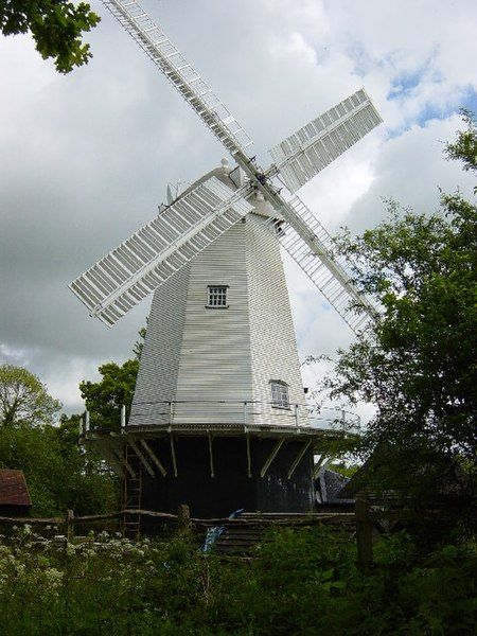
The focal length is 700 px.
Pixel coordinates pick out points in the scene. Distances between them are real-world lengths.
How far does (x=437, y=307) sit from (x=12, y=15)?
4.78 m

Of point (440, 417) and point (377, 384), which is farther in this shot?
point (377, 384)

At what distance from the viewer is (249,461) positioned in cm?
1683

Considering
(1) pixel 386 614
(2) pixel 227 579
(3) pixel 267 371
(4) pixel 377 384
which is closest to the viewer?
(1) pixel 386 614

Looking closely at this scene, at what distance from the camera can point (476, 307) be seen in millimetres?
6555

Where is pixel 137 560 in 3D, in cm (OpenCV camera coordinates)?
(-121, 289, 833)

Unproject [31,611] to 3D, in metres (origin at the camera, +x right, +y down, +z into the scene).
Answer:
(-2.04, 2.89, 6.88)

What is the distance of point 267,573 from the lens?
296 inches

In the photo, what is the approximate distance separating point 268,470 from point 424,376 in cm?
1110

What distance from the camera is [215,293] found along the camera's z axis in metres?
18.9

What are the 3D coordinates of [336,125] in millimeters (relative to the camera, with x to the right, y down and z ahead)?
(3151, -6183, 22438)

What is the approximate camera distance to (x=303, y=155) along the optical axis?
70.8 ft

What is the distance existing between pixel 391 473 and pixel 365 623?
1.59m

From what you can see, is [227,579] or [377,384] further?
[377,384]

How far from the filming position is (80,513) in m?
35.8

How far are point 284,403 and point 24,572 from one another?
10916mm

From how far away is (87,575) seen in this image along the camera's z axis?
26.6ft

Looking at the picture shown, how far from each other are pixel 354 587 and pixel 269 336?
1200cm

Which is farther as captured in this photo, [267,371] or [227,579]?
[267,371]

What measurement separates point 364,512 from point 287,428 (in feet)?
30.6

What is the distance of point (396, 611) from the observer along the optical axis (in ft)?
20.4

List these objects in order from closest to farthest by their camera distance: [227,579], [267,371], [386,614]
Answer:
1. [386,614]
2. [227,579]
3. [267,371]

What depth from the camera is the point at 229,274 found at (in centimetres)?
1914
